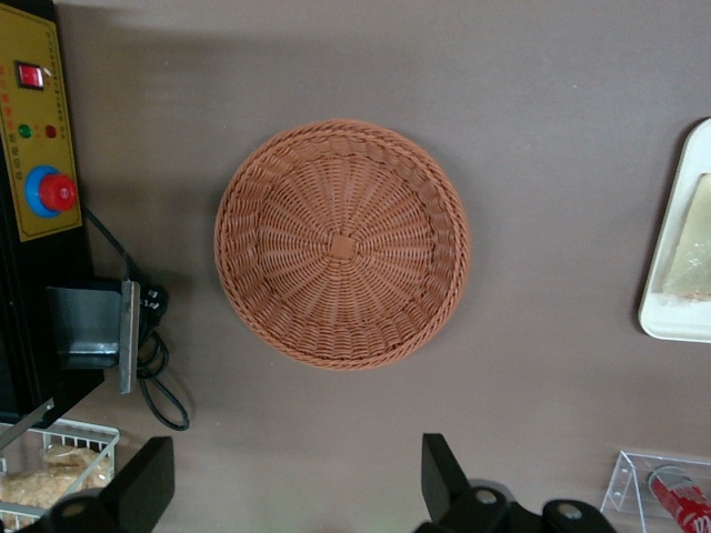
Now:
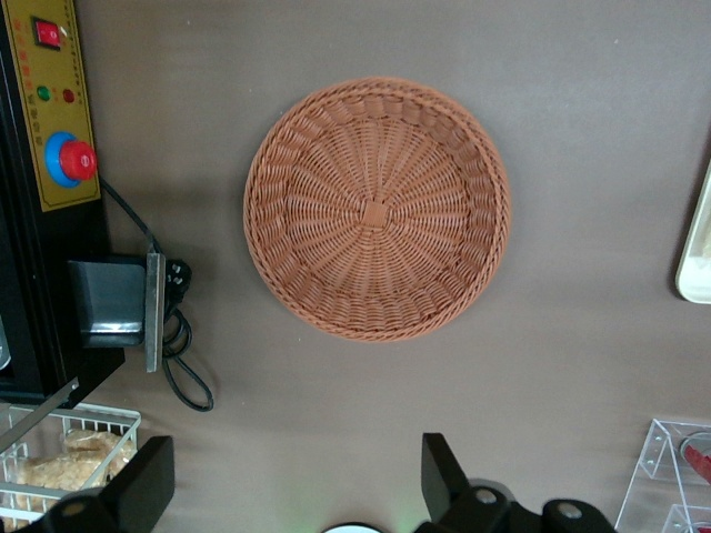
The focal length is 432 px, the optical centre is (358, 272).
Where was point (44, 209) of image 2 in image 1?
[23, 239]
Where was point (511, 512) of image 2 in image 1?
on the gripper
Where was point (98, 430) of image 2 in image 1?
[77, 446]
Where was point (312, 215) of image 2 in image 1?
[282, 246]
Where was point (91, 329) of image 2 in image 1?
[69, 350]
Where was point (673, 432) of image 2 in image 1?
[642, 465]
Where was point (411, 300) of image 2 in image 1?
[378, 329]
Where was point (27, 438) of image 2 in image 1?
[7, 452]
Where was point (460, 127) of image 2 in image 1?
[420, 167]
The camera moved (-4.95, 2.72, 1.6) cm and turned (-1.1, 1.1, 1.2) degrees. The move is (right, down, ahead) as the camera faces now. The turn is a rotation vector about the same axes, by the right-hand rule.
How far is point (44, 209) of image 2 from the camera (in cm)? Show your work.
In image 1: (23, 239)
Lens distortion: small
With the camera's turn undone = (23, 239) rotated by (1.1, -1.1, -1.2) degrees = (8, 237)
Disparity in x = 8 - 44 = -36 px
Pixels from centre = 8 - 358 = -350 px
Depth = (focal length * move right - pixels from centre * move ahead) / disparity = (432 * (-4.95) - (-350) * 1.6) / (-36) = (-2138.4 - (-560)) / (-36) = -1578.4 / (-36) = 43.8 cm
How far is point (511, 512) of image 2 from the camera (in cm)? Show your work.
In image 1: it moves with the camera, so can't triangulate
Depth by eye: about 10.0 cm
